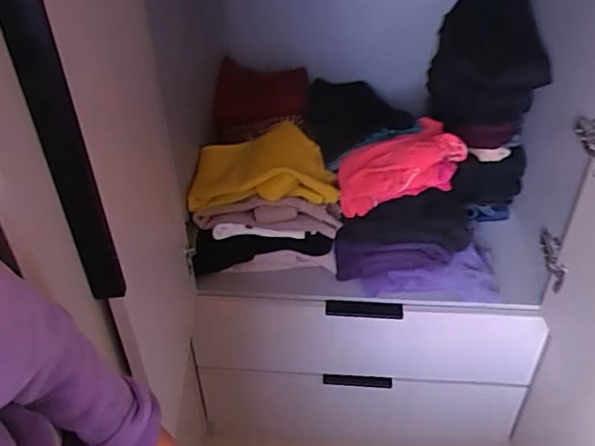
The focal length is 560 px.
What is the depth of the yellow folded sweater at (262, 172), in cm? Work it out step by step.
Opposite edges: (190, 184), (335, 175)
Physical size ~ 28.5 cm
Apparent size = sqrt((335 - 190)**2 + (184 - 175)**2) = 145 px
Depth = focal length * physical size / apparent size = 560 * 28.5 / 145 = 110.1 cm
